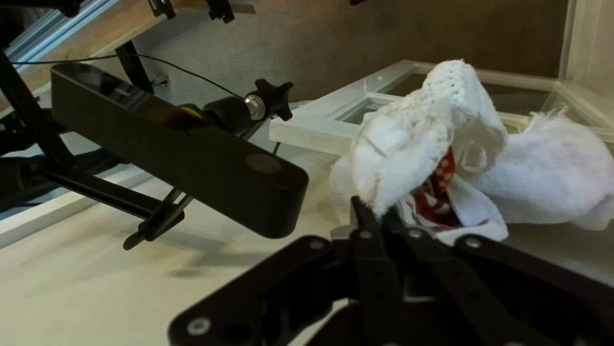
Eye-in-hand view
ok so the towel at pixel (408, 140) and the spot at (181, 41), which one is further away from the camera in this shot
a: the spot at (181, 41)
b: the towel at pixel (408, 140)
a: the spot at (181, 41)
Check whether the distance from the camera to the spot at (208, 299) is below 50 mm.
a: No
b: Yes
a: No
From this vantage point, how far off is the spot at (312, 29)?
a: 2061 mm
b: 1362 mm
b: 1362 mm
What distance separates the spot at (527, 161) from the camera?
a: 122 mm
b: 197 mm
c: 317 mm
c: 317 mm
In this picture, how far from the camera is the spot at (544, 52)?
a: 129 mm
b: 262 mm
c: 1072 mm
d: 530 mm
c: 1072 mm
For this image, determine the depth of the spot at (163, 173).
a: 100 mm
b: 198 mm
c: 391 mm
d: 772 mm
b: 198 mm
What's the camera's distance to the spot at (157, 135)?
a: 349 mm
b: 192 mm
b: 192 mm
